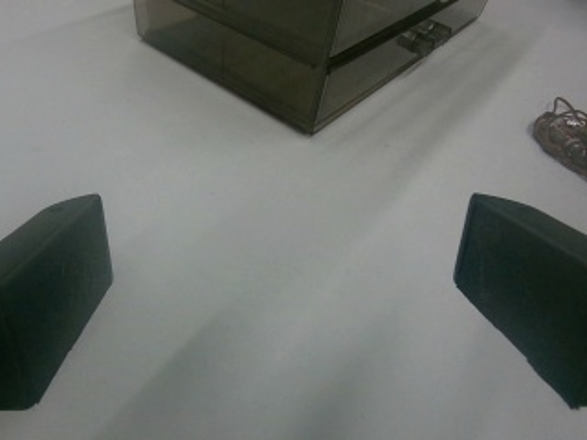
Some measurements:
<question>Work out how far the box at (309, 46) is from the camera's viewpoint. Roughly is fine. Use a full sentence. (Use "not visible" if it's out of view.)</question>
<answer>The box at (309, 46) has a depth from the camera of 17 centimeters.</answer>
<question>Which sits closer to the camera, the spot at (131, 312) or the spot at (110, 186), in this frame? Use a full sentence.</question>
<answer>Between the spot at (110, 186) and the spot at (131, 312), the nearer to the camera turns out to be the spot at (131, 312).</answer>
